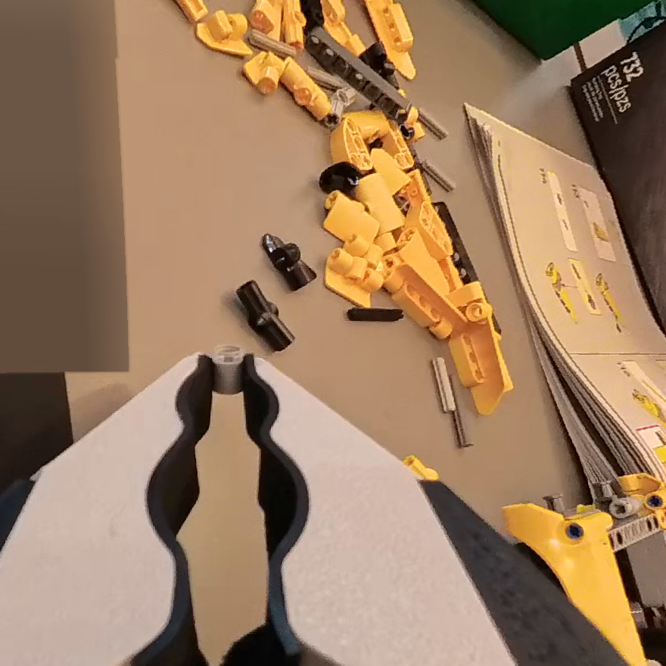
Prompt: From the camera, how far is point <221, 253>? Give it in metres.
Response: 0.201 meters

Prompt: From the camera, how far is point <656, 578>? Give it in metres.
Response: 0.267 meters

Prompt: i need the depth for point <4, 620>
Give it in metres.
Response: 0.063 meters

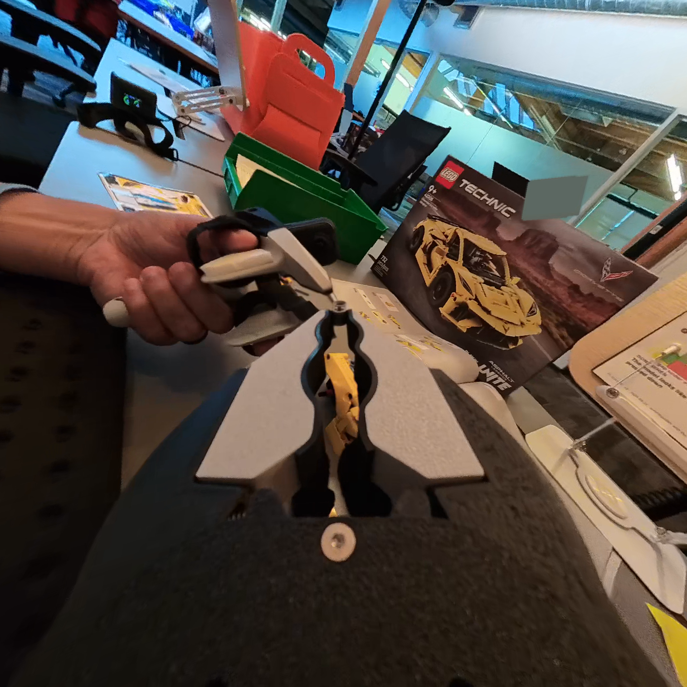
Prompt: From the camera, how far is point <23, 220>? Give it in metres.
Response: 0.195 meters

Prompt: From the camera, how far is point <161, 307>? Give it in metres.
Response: 0.192 meters

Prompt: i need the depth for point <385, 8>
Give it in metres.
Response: 4.006 meters

